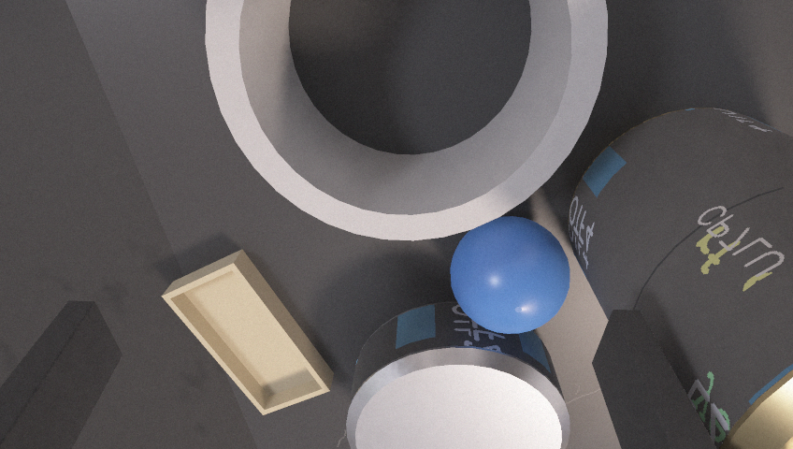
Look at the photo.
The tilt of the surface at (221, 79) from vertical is 90°.
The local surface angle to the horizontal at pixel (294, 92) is 90°.
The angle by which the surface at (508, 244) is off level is 62°.
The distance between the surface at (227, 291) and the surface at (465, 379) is 10.0 cm.
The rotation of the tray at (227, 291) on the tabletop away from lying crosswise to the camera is 63°.
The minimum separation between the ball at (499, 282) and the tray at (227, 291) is 7.1 cm.
